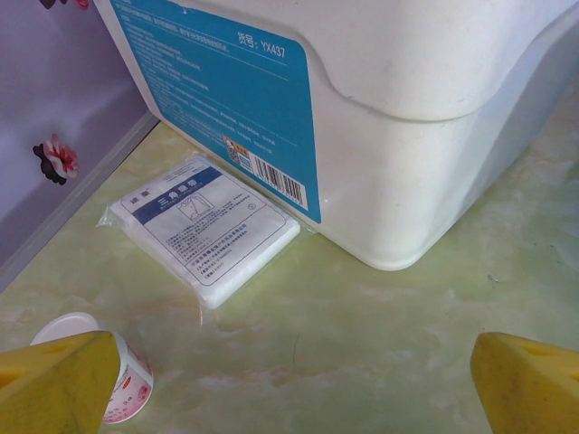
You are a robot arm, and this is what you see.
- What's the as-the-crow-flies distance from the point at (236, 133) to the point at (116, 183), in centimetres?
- Approximately 12.0 cm
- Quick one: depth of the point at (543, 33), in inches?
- Approximately 4.6 in
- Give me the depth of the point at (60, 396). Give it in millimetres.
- Approximately 73 mm
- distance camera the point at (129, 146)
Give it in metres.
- Approximately 0.306 m
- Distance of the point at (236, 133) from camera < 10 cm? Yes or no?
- No
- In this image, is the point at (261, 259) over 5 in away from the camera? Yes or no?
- Yes
